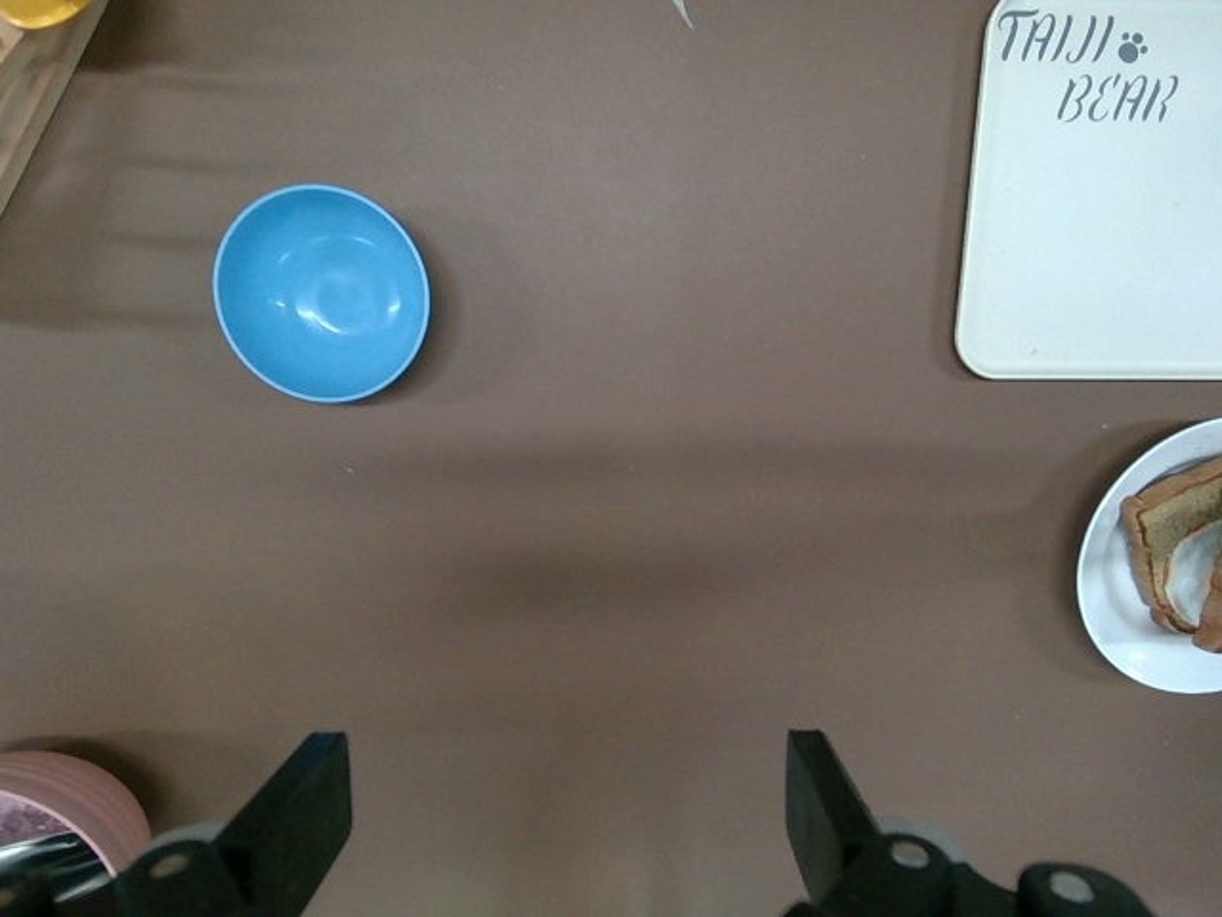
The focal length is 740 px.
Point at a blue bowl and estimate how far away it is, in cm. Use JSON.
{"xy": [319, 281], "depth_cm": 50.0}
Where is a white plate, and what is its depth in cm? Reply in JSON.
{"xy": [1159, 658], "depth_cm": 58.2}
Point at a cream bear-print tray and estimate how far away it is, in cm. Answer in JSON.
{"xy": [1093, 243], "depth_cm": 52.6}
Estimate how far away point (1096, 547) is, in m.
0.56
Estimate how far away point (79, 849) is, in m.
0.54
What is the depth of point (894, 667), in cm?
59.5
